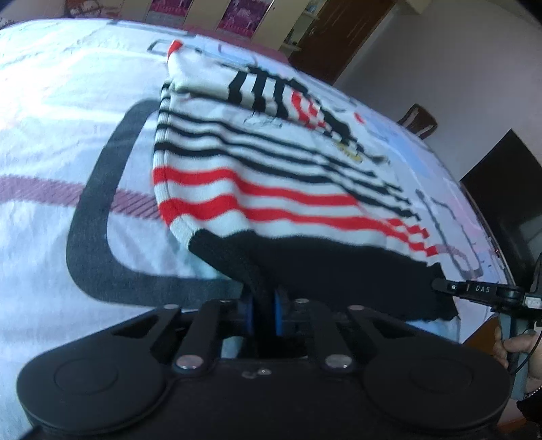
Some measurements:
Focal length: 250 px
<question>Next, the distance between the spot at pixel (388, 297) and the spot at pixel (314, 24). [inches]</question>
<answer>135.8</answer>
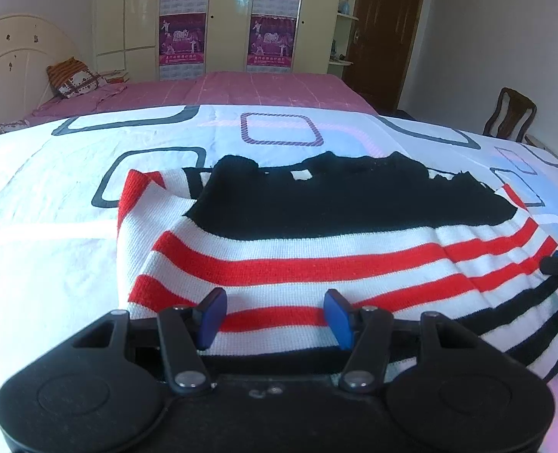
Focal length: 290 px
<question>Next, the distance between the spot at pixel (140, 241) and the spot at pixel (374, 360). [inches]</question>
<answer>6.3</answer>
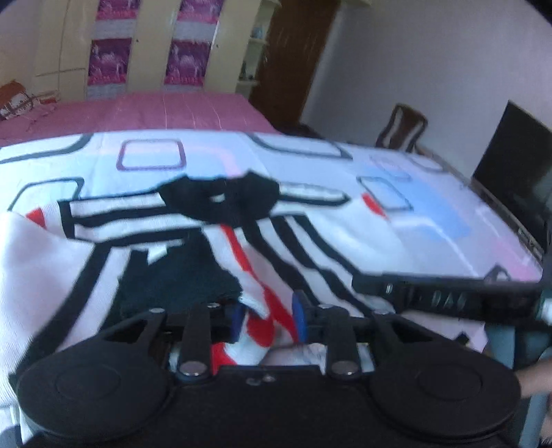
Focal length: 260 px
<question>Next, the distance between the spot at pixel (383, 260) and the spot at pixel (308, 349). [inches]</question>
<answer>6.2</answer>
